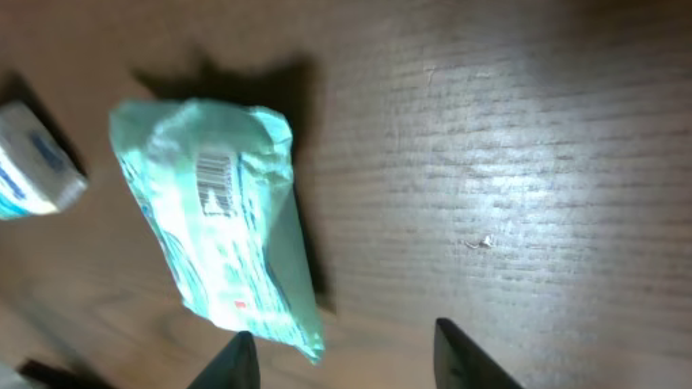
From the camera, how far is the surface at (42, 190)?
approximately 21.5 centimetres

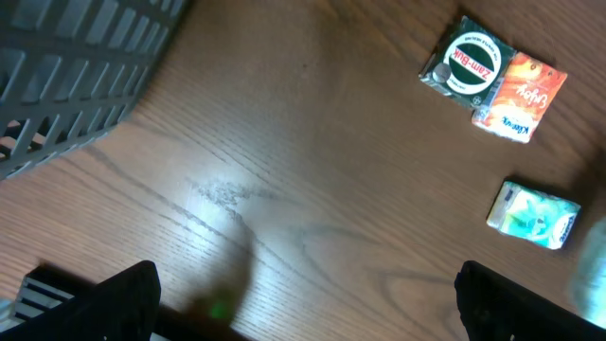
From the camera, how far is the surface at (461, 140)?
approximately 32.9 centimetres

